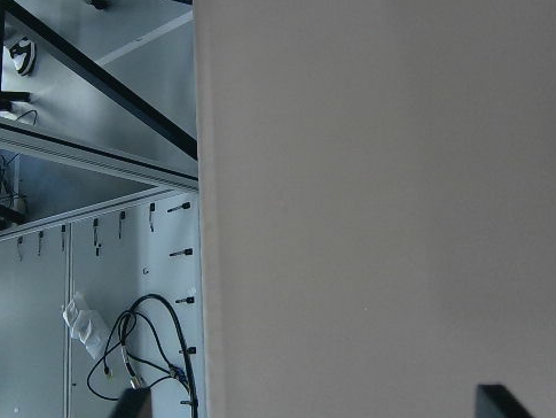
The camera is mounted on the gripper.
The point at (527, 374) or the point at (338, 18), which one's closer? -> The point at (527, 374)
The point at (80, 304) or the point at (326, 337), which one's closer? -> The point at (326, 337)
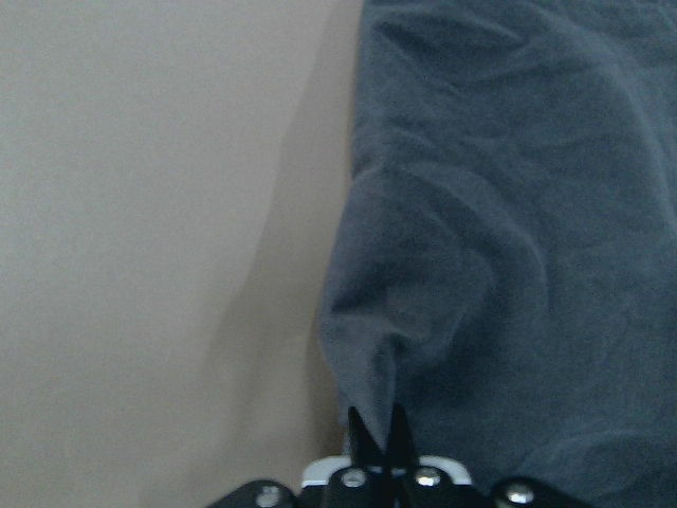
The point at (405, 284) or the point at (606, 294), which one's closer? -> The point at (405, 284)
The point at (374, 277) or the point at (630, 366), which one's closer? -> The point at (374, 277)
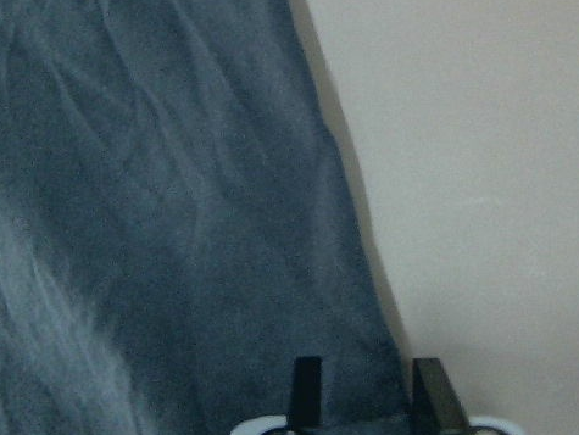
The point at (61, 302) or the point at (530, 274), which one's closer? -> The point at (530, 274)
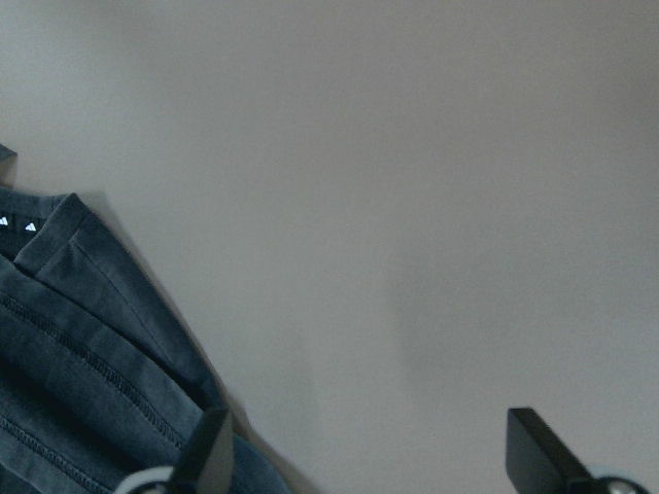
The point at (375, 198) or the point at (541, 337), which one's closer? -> The point at (541, 337)
